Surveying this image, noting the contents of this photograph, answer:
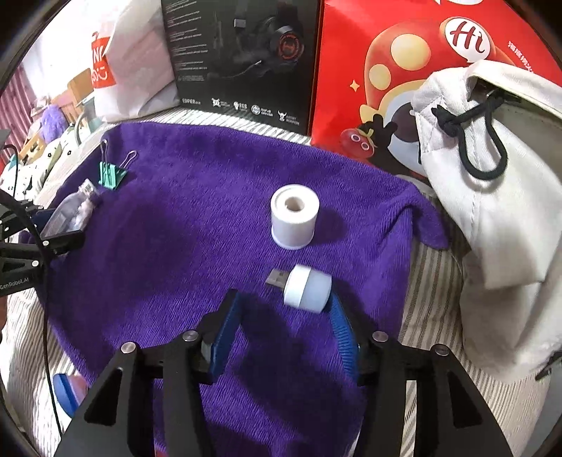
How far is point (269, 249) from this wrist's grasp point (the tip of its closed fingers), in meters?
0.035

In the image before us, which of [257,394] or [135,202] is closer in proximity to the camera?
[257,394]

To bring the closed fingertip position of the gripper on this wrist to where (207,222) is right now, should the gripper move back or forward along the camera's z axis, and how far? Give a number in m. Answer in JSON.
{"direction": "forward", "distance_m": 0.024}

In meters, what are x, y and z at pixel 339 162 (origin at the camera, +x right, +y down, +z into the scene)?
(0.037, -0.053, 0.140)

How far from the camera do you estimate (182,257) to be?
138 mm

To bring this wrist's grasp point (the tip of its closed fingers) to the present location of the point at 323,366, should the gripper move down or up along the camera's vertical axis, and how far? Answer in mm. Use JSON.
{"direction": "down", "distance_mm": 34}

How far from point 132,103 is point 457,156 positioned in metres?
0.385

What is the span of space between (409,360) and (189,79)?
13.56 inches

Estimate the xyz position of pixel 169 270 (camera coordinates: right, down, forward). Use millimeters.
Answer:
(-81, 21, 134)

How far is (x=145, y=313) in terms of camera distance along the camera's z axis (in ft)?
0.386

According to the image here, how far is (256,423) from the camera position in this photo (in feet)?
0.287

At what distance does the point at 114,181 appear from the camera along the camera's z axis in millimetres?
166

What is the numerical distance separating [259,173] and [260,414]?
0.168m

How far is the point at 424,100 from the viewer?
8.8 centimetres

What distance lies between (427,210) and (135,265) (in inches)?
8.24

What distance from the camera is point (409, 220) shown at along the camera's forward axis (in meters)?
0.117

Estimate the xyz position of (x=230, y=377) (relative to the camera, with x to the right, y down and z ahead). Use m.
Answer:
(-0.031, 0.078, 0.101)

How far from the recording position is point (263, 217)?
6.10 inches

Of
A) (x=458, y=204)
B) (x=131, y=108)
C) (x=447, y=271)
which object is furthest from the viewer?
(x=131, y=108)

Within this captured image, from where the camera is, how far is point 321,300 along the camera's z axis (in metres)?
0.109

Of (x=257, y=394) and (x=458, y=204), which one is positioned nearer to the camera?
(x=458, y=204)

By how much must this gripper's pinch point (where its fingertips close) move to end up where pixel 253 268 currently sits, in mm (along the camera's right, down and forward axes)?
(-22, -18, 6)

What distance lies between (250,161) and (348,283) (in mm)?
118

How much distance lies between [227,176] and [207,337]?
0.444ft

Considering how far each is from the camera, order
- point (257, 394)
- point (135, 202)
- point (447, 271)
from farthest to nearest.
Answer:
point (135, 202), point (447, 271), point (257, 394)

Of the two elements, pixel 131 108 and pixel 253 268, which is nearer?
pixel 253 268

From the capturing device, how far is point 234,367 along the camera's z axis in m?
0.105
